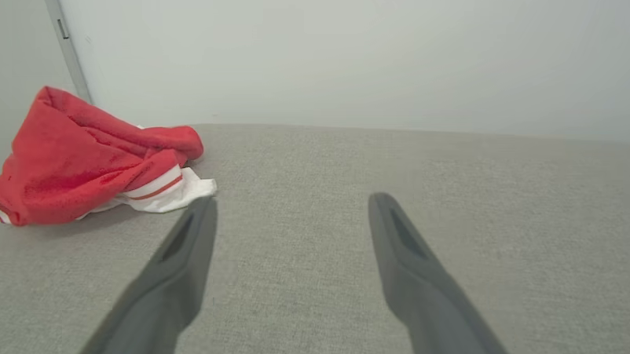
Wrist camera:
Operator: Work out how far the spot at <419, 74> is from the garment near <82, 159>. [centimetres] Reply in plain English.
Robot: Best guess: 52.0 centimeters.
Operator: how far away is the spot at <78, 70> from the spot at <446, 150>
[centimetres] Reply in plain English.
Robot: That's roughly 74.0 centimeters.
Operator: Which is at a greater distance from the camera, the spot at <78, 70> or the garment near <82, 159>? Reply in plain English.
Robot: The spot at <78, 70> lies farther out.
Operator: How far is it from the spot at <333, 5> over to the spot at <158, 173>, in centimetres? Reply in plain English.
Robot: Somewhere around 43.2 centimeters.
